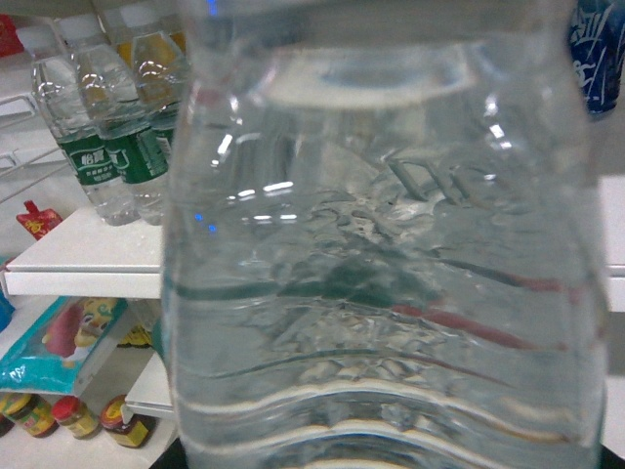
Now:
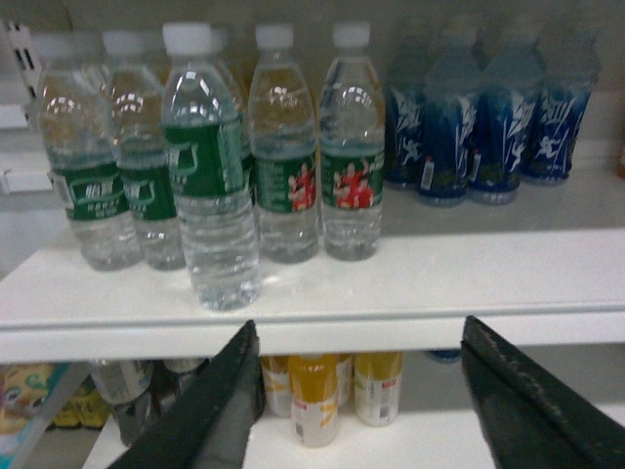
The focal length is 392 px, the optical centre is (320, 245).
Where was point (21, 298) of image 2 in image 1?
[55, 247]
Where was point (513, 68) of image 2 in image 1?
out of view
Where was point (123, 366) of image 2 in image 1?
[150, 303]
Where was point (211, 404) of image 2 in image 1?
on the gripper
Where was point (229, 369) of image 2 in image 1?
on the gripper
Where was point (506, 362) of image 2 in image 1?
on the gripper
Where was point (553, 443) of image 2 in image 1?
on the gripper
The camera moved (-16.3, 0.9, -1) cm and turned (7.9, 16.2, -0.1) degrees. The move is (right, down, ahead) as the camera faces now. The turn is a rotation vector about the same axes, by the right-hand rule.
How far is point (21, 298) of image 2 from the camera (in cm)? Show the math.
Match in image 1: (55, 247)
Lens distortion: small
Corrected for the turn = (55, 247) rotated by (-7.9, -16.2, 0.1) degrees = (-157, 310)
Parallax in x = -157 - 21 = -178 px
Pixels from centre = -157 - 320 = -477 px
Depth = (focal length * move right - pixels from centre * move ahead) / parallax = (392 * (-16.3) - (-477) * (-1)) / (-178) = (-6389.6 - 477) / (-178) = -6866.6 / (-178) = 38.6 cm
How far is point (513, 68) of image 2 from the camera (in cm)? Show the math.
Match in image 1: out of view, so can't triangulate
Depth by eye: about 46.0 cm
